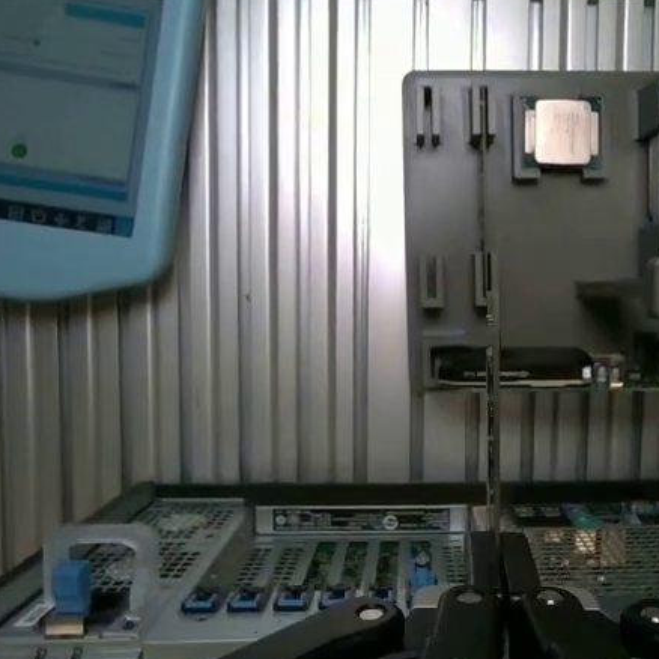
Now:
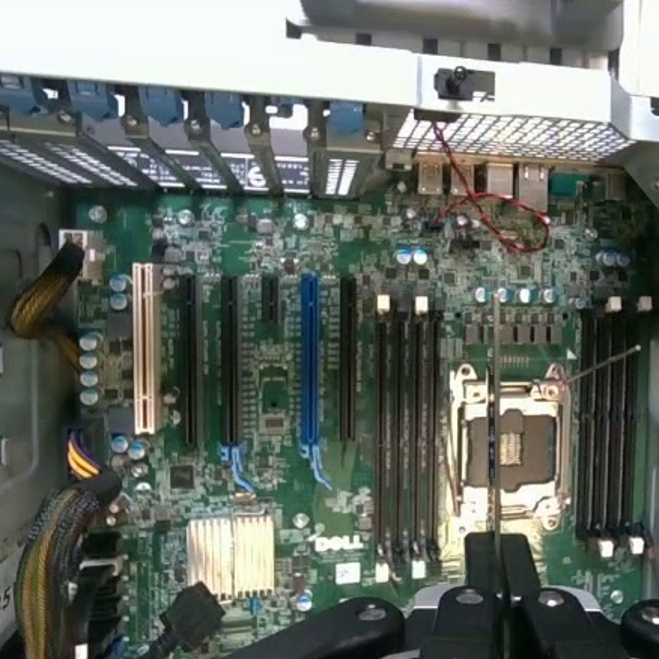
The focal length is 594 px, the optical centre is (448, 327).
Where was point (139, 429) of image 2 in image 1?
out of view
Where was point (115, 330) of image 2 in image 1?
hidden
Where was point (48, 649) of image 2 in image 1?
out of view
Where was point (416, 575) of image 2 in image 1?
out of view
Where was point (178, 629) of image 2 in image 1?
out of view
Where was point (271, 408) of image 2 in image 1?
out of view
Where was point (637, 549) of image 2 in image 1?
out of view
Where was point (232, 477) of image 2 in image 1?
out of view
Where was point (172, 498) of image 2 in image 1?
out of view
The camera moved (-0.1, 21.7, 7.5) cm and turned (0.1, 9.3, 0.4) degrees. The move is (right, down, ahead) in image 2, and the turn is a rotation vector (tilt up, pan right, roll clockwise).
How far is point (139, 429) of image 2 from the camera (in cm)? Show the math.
Match in image 1: out of view, so can't triangulate
Depth by eye ≈ 29.5 cm
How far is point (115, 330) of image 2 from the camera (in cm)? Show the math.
Match in image 1: hidden, so can't triangulate
Depth by eye ≈ 30.1 cm
